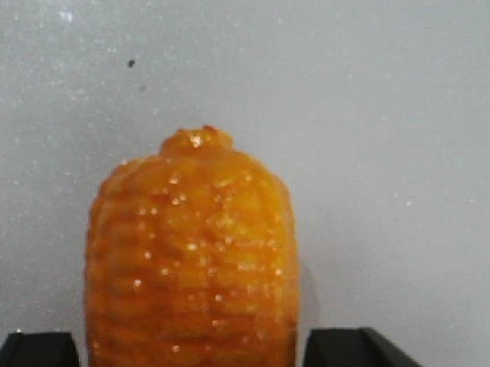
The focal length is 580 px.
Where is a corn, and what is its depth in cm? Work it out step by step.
Location: (193, 271)
Edge pixels: (87, 321), (295, 321)
Apparent size = 295 - 87 = 208 px
Physical size: about 3.8 cm
Depth = focal length * physical size / apparent size = 580 * 3.8 / 208 = 10.6 cm
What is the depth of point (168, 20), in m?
0.156
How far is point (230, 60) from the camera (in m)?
0.153
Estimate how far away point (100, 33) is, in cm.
15.6
